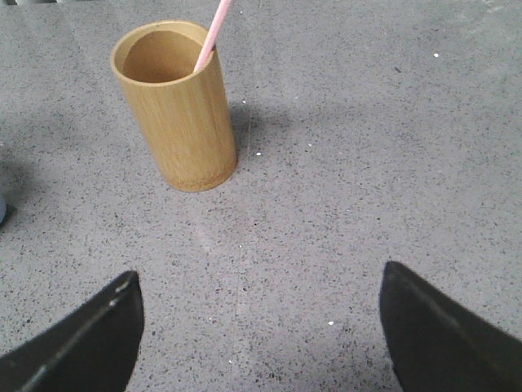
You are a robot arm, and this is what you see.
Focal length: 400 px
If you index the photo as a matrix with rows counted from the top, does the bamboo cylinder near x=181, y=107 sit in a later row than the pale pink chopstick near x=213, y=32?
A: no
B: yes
B
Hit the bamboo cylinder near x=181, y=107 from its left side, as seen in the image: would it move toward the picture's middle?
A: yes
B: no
A
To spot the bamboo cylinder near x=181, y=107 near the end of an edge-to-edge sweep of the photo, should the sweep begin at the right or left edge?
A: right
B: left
A
